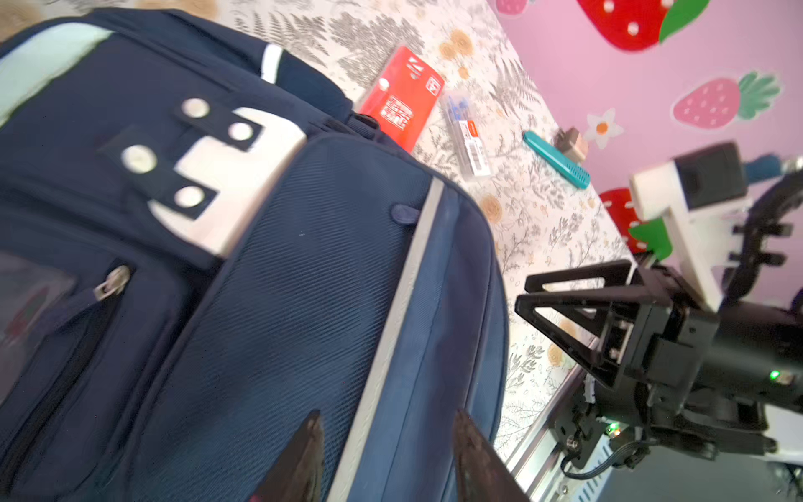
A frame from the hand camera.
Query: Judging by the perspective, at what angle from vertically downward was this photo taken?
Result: 29°
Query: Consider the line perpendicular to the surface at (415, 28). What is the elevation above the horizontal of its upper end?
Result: 90°
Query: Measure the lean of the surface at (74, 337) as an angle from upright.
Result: 81°
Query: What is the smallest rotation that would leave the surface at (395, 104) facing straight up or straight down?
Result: 2°
